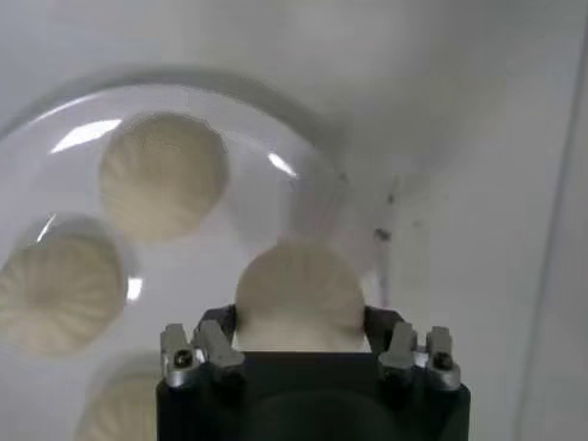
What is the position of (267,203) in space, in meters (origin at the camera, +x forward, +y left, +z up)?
(0.316, 0.021, 0.014)

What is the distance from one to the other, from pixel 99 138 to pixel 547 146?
15.31 inches

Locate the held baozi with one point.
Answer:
(298, 297)

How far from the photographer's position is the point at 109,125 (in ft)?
0.935

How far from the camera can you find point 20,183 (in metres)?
0.279

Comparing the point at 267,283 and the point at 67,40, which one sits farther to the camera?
the point at 67,40

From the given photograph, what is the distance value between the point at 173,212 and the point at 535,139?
1.088ft

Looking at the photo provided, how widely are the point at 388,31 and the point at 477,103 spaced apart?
0.102 meters

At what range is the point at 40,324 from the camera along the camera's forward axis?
29.3cm

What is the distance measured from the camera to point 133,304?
12.04 inches

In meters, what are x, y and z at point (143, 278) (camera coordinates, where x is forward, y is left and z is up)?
(0.306, 0.120, -0.046)

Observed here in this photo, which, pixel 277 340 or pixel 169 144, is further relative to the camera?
pixel 169 144

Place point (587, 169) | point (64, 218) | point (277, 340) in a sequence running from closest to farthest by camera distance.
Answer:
1. point (277, 340)
2. point (64, 218)
3. point (587, 169)

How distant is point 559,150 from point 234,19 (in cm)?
31.5

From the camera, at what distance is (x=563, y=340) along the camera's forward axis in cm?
37.0

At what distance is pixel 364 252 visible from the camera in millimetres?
342

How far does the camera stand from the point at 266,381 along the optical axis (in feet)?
0.474

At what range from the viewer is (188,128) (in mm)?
295
